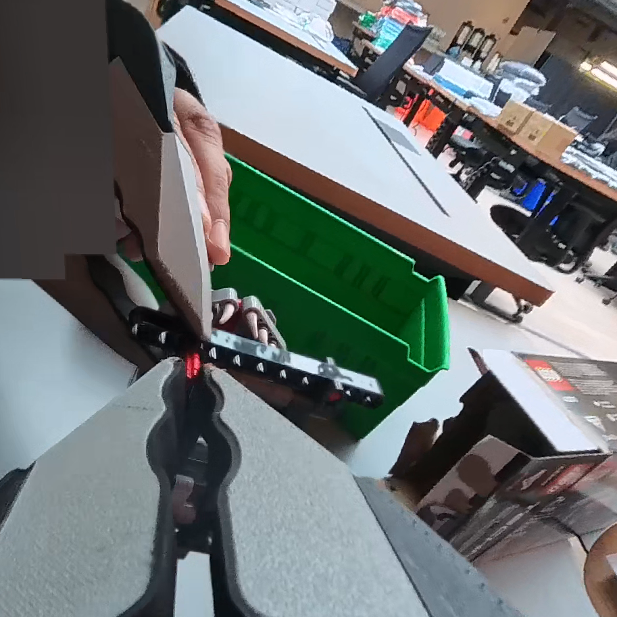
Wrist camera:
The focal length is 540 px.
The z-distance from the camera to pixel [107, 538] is 2.8 inches.
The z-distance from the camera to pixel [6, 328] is 14.7 inches.
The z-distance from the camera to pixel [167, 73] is 7.5 inches.
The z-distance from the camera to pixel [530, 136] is 134.5 inches.
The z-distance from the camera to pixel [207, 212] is 8.1 inches.
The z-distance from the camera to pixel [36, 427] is 12.4 inches.
